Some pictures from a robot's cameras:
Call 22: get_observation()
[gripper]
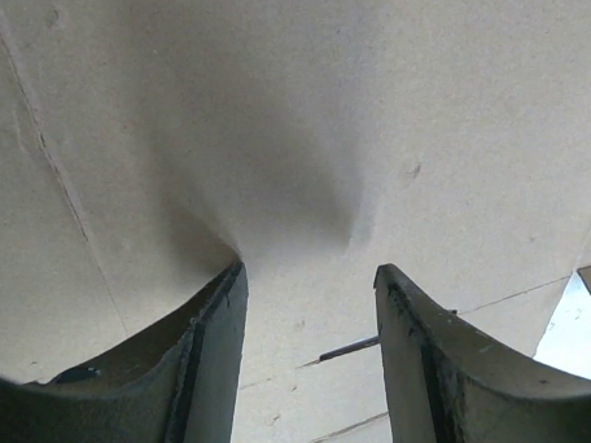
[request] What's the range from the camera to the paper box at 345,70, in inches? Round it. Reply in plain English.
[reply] Its depth is about 5 inches.
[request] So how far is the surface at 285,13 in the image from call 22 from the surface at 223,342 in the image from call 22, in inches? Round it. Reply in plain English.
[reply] About 3 inches.
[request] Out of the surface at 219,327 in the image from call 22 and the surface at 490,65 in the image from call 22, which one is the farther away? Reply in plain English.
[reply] The surface at 490,65 in the image from call 22 is farther.
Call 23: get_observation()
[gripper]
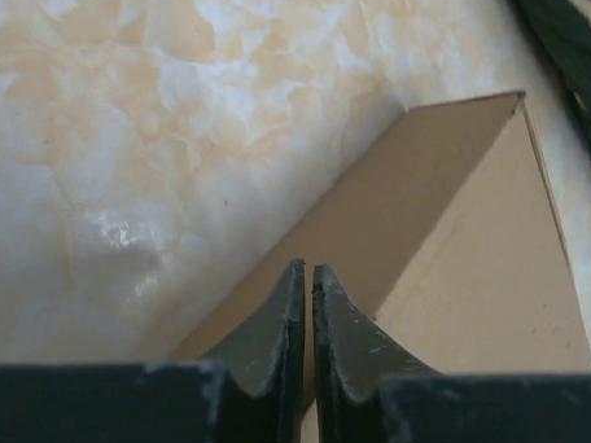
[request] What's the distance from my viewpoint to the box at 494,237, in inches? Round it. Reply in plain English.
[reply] I'd say 8 inches.
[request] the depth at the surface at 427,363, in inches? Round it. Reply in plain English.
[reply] The surface at 427,363 sits about 7 inches away.
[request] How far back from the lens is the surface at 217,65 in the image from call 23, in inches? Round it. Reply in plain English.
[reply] It's 7 inches away.
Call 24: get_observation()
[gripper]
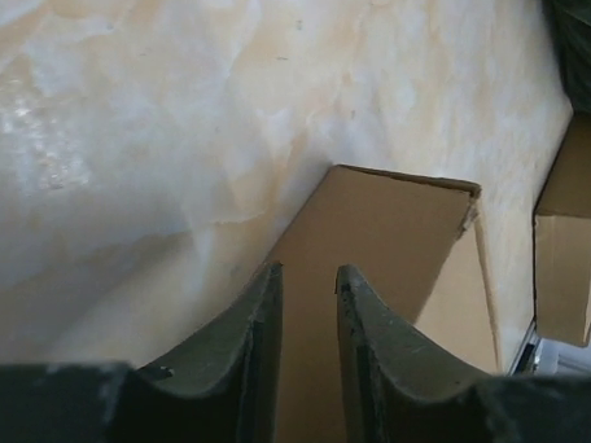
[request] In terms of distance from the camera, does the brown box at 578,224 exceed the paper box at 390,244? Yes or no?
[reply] Yes
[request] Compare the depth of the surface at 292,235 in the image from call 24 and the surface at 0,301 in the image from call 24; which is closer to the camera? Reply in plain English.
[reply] Should be the surface at 0,301 in the image from call 24.
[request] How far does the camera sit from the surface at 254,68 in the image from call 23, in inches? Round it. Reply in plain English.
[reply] Looks like 8 inches.
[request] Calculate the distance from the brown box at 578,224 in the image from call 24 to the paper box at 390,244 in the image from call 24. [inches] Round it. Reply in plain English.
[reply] My estimate is 17 inches.
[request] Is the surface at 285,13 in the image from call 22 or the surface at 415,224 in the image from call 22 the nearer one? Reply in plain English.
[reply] That would be the surface at 285,13 in the image from call 22.
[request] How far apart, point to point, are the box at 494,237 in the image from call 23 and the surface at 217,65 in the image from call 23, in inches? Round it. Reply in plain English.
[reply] That's roughly 5 inches.
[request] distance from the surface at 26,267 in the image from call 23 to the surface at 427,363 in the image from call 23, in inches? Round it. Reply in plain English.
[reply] Best guess: 5 inches.
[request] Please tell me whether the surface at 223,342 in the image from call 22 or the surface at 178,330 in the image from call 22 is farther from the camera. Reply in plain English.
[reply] The surface at 223,342 in the image from call 22 is further.
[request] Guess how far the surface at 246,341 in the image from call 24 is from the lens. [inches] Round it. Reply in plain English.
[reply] It's about 4 inches away.
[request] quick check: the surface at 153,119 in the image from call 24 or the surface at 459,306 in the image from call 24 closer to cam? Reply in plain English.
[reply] The closer one is the surface at 153,119 in the image from call 24.
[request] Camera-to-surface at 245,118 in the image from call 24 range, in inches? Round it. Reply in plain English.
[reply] 6 inches from the camera.
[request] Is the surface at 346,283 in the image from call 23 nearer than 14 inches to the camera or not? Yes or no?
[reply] Yes
